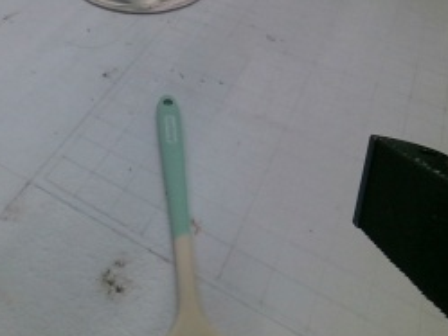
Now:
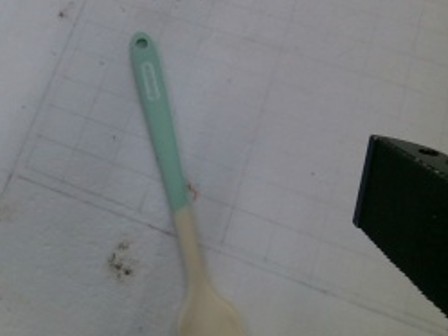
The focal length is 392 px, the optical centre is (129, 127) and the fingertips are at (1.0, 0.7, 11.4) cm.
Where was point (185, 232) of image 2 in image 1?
[183, 259]
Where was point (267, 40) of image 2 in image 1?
[273, 120]
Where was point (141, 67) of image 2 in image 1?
[164, 118]
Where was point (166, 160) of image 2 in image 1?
[174, 193]
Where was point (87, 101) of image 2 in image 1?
[112, 138]
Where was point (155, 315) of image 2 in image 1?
out of view
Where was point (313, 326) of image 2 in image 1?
out of view
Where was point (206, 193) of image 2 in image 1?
[207, 229]
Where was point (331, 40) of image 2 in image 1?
[328, 129]
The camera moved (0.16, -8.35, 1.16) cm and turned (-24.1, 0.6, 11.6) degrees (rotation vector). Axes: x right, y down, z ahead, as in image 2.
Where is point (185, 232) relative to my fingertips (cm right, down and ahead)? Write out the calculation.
In image 1: (183, 259)
Lens distortion: small
With the camera's turn undone = (183, 259) rotated by (24.1, -0.6, -11.6) degrees = (185, 78)
Shift in y = 78 − 232 = -154 px
Pixels from centre = 78 − 127 = -49 px
Depth = (focal length × move down − pixels from centre × move ahead) ÷ shift = (392 × (-8.35) − (-49) × 1.16) ÷ (-154) = (-3273.2 − (-56.84)) ÷ (-154) = -3216.36 ÷ (-154) = 20.9 cm
Right of the camera = (x − centre x) × depth ÷ focal length = (185 − 129) × 20.9 ÷ 392 = 3.0 cm
Down from the camera = (y − centre y) × depth ÷ focal length = (232 − 127) × 20.9 ÷ 392 = 5.6 cm
Offset = (right, down, depth) − fingertips = (3.0, 5.6, 20.9) − (1.0, 0.7, 11.4) = (2.0, 4.9, 9.5) cm
Is that point where the fingertips would close? no
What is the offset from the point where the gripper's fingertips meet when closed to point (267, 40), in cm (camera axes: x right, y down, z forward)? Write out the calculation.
In image 1: (273, 120)
Lens distortion: small
With the camera's turn undone = (273, 120) rotated by (24.1, -0.6, -11.6) degrees = (263, -89)
Shift in y = -89 − 40 = -129 px
Pixels from centre = -89 − 127 = -216 px
Depth = (focal length × move down − pixels from centre × move ahead) ÷ shift = (392 × (-8.35) − (-216) × 1.16) ÷ (-129) = (-3273.2 − (-250.56)) ÷ (-129) = -3022.64 ÷ (-129) = 23.4 cm
Right of the camera = (x − centre x) × depth ÷ focal length = (267 − 129) × 23.4 ÷ 392 = 8.2 cm
Down from the camera = (y − centre y) × depth ÷ focal length = (40 − 127) × 23.4 ÷ 392 = -5.2 cm
Offset = (right, down, depth) − fingertips = (8.2, -5.2, 23.4) − (1.0, 0.7, 11.4) = (7.2, -5.9, 12.0) cm
Is that point where the fingertips would close? no
